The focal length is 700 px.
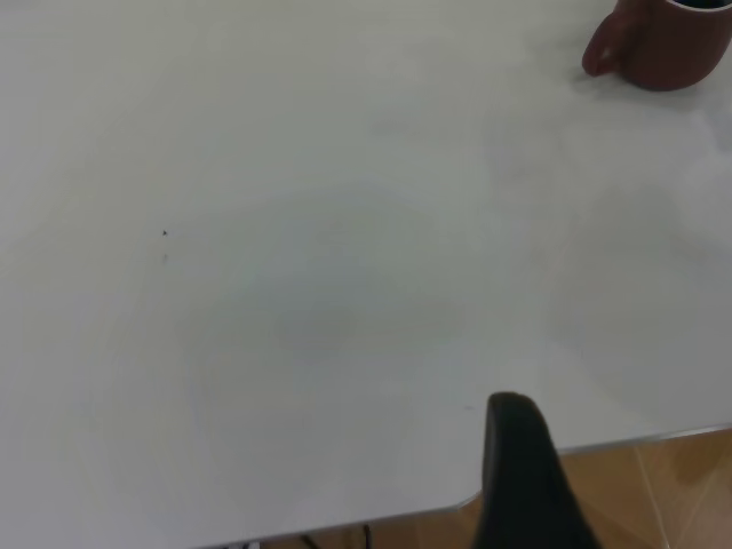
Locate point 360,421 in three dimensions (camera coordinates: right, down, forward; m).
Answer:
(-0.009, 0.093, 0.467)

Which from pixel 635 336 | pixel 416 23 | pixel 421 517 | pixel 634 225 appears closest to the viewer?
pixel 421 517

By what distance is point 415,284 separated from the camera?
509mm

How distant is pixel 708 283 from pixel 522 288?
131 mm

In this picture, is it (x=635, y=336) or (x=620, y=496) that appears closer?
(x=635, y=336)

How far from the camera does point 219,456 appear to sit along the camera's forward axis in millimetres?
461

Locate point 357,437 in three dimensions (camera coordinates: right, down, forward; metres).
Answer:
(-0.011, 0.102, 0.463)

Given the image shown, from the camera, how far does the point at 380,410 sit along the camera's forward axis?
1.543ft

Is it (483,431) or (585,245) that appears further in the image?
(585,245)

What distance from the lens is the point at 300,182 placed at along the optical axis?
0.550m

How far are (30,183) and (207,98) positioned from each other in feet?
0.508

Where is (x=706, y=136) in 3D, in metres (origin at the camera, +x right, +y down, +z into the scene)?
(0.261, -0.115, 0.556)

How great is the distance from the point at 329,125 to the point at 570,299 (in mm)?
236

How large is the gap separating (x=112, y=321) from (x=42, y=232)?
98 mm

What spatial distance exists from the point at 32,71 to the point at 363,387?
40.2 cm

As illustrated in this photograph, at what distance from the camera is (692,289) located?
50.1 centimetres

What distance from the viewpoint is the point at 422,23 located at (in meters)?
0.616

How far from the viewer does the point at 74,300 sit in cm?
51.2

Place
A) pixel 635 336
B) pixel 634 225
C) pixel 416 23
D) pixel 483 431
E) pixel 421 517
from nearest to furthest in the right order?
pixel 483 431 < pixel 421 517 < pixel 635 336 < pixel 634 225 < pixel 416 23

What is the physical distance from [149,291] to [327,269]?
13.1 centimetres

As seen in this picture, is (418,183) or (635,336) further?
(418,183)

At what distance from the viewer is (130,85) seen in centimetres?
59.6

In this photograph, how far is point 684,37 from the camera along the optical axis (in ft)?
1.682
